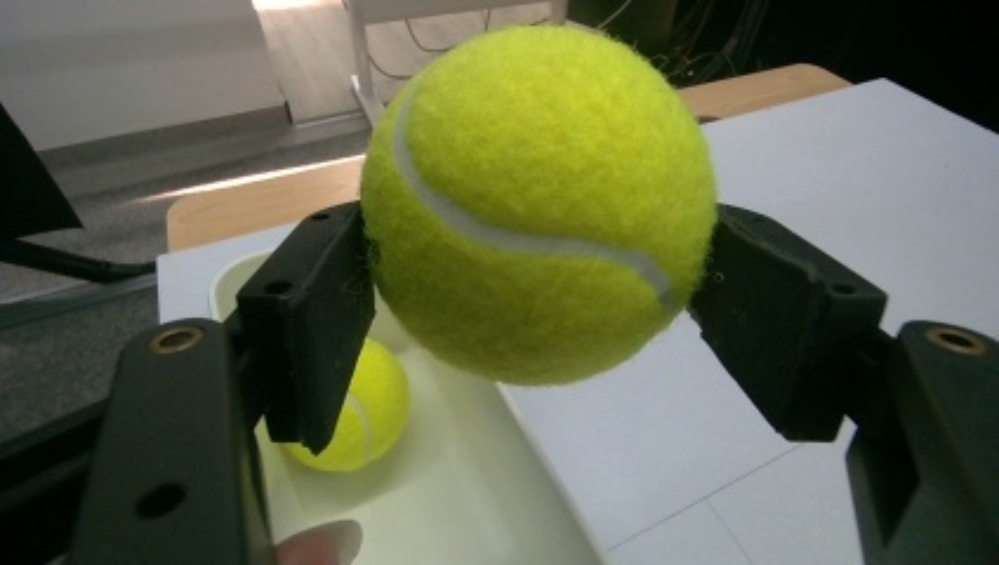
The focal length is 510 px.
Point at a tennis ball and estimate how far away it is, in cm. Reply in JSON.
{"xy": [538, 175], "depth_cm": 6.5}
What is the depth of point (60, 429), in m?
0.06
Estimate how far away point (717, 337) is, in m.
0.10
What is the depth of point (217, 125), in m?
1.65
